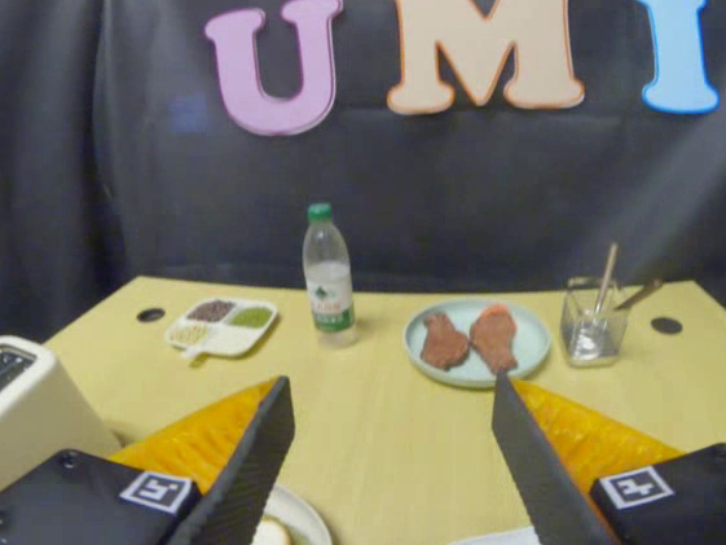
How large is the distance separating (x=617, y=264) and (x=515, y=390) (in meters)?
0.771

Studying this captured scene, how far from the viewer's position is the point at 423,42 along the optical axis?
0.637 metres

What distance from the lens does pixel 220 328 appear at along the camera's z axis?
0.647 meters

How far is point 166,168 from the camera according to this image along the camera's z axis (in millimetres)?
856

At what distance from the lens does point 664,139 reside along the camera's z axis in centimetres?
61.4

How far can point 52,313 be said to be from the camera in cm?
76.0

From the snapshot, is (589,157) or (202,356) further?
(589,157)

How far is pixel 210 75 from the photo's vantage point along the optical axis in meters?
0.740

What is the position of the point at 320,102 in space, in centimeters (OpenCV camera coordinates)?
(-8.5, -35.6, 72.7)

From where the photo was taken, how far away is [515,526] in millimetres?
305

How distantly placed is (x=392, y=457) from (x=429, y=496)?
68mm

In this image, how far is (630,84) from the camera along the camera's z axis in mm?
585

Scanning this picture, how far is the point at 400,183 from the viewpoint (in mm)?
771

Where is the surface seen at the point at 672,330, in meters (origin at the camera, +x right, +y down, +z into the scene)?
(0.511, 0.132, 0.573)

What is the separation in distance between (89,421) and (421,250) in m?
0.665

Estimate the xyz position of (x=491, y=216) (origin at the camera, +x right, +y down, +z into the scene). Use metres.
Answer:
(0.240, -0.117, 0.765)

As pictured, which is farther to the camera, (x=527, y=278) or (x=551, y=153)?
(x=527, y=278)

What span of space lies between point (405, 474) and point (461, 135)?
62.2 cm

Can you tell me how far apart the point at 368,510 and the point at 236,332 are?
0.383 metres

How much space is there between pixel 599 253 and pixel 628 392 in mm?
393

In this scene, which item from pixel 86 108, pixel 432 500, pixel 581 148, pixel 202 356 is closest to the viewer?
pixel 432 500

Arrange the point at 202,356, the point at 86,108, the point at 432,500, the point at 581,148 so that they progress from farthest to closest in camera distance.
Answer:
the point at 86,108 → the point at 581,148 → the point at 202,356 → the point at 432,500

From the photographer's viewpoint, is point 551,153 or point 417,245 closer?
point 551,153
